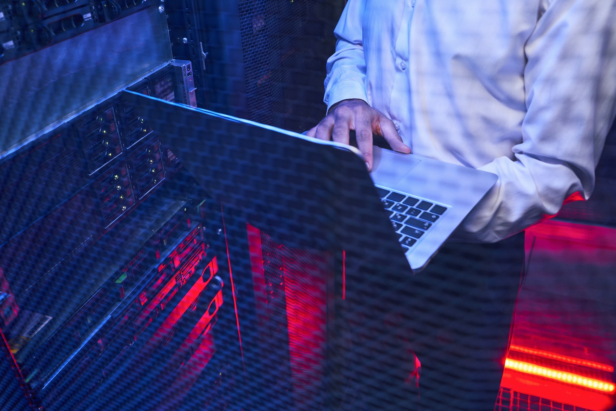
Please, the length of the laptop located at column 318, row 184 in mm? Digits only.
456
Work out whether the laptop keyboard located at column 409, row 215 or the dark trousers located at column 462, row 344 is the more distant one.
dark trousers
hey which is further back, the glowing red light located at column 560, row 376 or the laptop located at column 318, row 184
glowing red light
